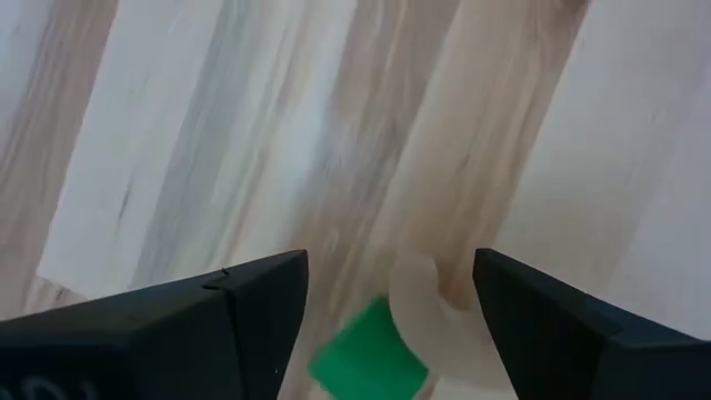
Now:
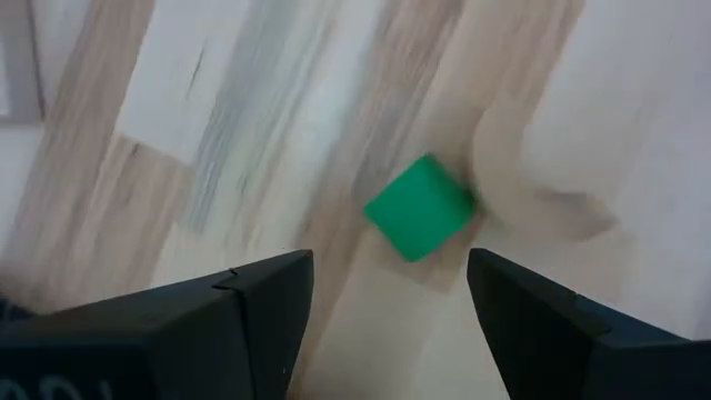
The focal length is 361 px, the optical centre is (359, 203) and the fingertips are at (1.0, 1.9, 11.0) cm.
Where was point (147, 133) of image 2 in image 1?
[71, 277]
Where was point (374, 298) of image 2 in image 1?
out of view
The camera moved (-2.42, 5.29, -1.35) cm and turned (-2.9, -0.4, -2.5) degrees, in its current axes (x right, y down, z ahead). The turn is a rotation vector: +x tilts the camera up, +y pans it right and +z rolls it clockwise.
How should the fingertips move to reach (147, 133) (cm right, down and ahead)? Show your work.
In image 1: (71, 277)
Lens distortion: small
With the camera's turn undone = (71, 277) rotated by (2.9, 0.4, 2.5) degrees = (75, 245)
Disparity in y = 245 - 133 = 112 px
Pixels from centre = 245 - 203 = 42 px
Depth = (focal length * move down - pixels from centre * move ahead) / disparity = (361 * 5.29 - 42 * (-1.35)) / 112 = (1909.69 - (-56.7)) / 112 = 1966.39 / 112 = 17.6 cm
Right of the camera = (x - centre x) * depth / focal length = (147 - 359) * 17.6 / 361 = -10.3 cm
Down from the camera = (y - centre y) * depth / focal length = (133 - 203) * 17.6 / 361 = -3.4 cm
Offset = (right, down, depth) - fingertips = (-10.3, -3.4, 17.6) - (1.0, 1.9, 11.0) = (-11.3, -5.3, 6.6) cm
Would closing now pinch that exact spot? no
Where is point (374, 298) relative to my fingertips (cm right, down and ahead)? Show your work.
In image 1: out of view, so can't triangulate
Depth by eye ≈ 16.5 cm
Right of the camera = (x - centre x) * depth / focal length = (374 - 359) * 16.5 / 361 = 0.7 cm
Down from the camera = (y - centre y) * depth / focal length = (298 - 203) * 16.5 / 361 = 4.3 cm
Offset = (right, down, depth) - fingertips = (0.7, 4.3, 16.5) - (1.0, 1.9, 11.0) = (-0.3, 2.4, 5.5) cm
Would closing now pinch that exact spot? no
